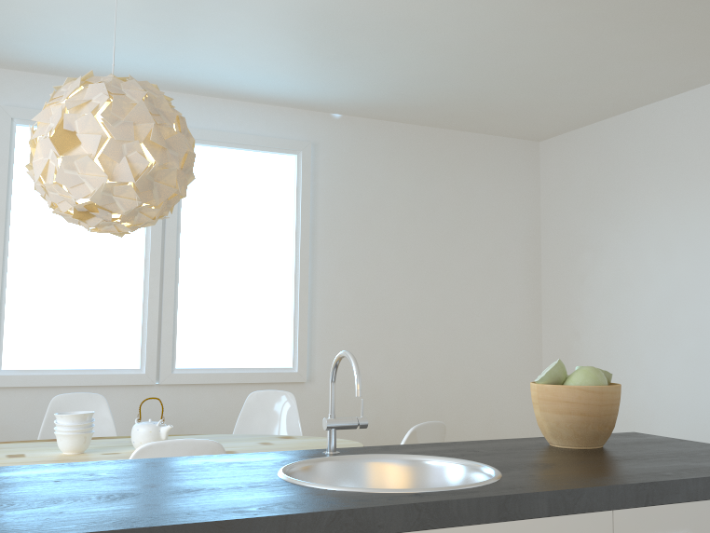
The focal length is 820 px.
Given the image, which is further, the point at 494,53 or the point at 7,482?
the point at 494,53

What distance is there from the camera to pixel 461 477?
1.61m

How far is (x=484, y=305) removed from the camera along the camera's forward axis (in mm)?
5989

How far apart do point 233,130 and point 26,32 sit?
1456mm

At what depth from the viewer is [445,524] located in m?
1.25

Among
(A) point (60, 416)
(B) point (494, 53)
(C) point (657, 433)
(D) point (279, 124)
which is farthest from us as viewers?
(D) point (279, 124)

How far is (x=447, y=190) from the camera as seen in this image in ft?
19.5

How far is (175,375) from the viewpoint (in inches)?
197

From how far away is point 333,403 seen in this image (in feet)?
5.76

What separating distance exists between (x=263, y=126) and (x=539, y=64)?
1861 mm

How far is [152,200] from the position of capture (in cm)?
318

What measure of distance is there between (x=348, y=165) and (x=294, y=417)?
194 cm

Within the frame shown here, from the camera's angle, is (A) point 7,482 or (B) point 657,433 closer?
(A) point 7,482

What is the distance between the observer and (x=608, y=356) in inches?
216

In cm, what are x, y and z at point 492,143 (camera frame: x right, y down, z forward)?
(103, -92, 612)

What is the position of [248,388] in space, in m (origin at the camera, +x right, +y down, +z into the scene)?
(-0.67, 0.76, 5.23)

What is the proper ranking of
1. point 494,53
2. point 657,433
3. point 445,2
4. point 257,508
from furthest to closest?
point 657,433 > point 494,53 > point 445,2 > point 257,508

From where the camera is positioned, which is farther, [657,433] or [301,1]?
[657,433]

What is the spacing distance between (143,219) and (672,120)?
11.2ft

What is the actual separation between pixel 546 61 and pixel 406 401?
248cm

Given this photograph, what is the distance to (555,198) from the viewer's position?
609 cm

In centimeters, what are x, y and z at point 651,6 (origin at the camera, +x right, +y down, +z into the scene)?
(136, -118, 369)

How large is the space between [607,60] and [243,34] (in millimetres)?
1956
